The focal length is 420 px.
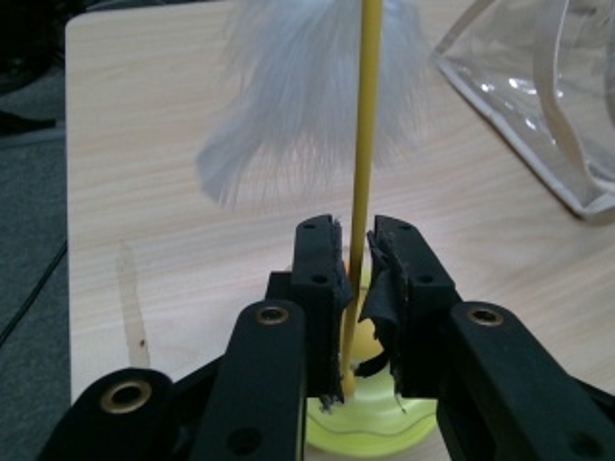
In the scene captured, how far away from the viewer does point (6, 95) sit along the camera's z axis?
1.289 meters

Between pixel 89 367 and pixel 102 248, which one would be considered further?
pixel 102 248

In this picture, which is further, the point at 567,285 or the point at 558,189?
the point at 558,189

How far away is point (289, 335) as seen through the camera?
0.067m

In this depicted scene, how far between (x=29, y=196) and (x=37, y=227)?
107 mm

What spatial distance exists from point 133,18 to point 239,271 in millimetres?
305

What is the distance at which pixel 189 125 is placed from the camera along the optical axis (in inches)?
12.55

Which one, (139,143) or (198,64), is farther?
(198,64)

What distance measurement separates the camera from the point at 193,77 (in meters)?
0.353

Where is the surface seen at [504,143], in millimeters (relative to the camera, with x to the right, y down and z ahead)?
(156, -70, 327)

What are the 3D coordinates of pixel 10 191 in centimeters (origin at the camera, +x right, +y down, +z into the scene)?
(-75.1, -10.0, 106.6)

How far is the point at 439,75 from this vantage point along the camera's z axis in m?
0.376

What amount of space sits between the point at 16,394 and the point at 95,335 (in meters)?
0.756

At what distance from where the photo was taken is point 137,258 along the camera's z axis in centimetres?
24.9

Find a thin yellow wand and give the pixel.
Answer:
(362, 181)

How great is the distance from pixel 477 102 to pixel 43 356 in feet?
2.934

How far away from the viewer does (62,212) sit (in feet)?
3.389

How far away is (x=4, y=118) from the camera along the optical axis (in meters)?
1.135
